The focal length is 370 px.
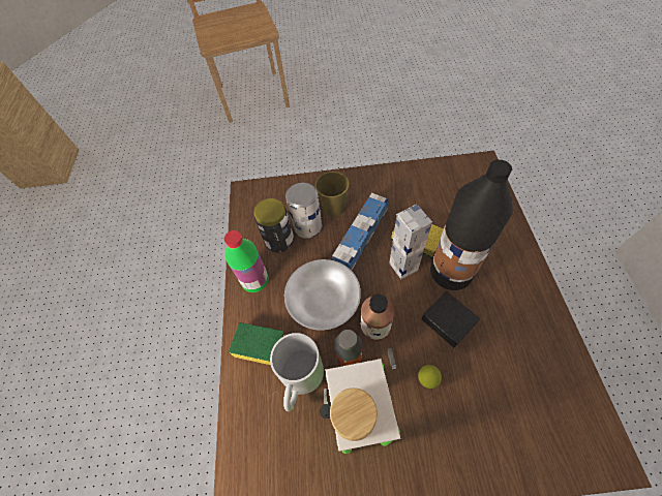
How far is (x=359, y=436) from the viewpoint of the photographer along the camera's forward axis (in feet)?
1.48

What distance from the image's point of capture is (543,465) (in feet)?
1.93

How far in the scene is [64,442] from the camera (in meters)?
1.43

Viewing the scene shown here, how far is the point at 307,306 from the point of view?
750 mm

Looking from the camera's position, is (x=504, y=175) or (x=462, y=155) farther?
(x=462, y=155)

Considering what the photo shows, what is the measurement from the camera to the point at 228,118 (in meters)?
2.32

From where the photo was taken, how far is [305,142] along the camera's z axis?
2219 millimetres

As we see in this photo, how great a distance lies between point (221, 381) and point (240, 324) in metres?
0.11

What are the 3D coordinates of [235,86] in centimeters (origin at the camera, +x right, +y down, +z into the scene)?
(-66.2, -111.9, 254.7)

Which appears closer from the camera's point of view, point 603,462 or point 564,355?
point 603,462

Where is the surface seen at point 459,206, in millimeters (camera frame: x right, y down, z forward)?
(199, -65, 570)

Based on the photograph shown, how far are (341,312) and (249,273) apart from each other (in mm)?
197

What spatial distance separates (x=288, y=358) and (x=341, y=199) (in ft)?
1.15

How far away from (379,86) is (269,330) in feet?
7.18

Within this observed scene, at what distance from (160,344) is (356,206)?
121.3cm

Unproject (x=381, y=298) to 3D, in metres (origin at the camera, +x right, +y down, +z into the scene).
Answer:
(0.084, 0.084, 0.619)

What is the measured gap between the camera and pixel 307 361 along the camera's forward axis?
27.26 inches

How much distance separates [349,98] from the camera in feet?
7.89

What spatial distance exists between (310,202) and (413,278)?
0.873 ft

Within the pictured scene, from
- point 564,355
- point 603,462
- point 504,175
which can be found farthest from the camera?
point 564,355

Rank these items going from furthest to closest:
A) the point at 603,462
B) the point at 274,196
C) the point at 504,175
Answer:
1. the point at 274,196
2. the point at 603,462
3. the point at 504,175

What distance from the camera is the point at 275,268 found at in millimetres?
805

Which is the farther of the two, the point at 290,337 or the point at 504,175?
the point at 290,337
